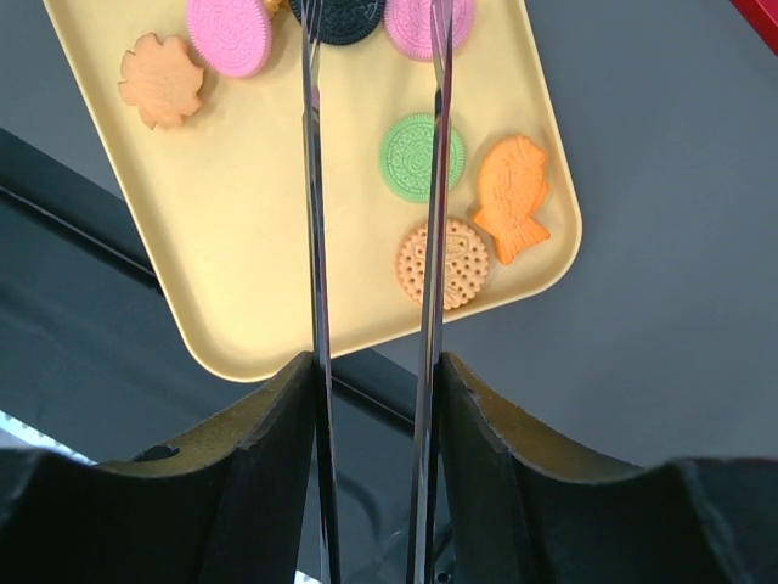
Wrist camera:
**After a vertical cut through the gripper's center, which piece, left or right, should I keep to get rid of the orange cookie at column 163, row 82?**
right

**If the tweezers at column 309, row 60 is nudged a bit to the left in the camera view, does the horizontal gap between it and the orange cookie at column 163, row 82 shrink?**
yes

**If the robot shifts sideways to the camera's right, does it go toward or away from the tray at column 214, row 187?**
away from

**Is the tray at column 214, row 187 closest to the right or left edge of the photo?**
left

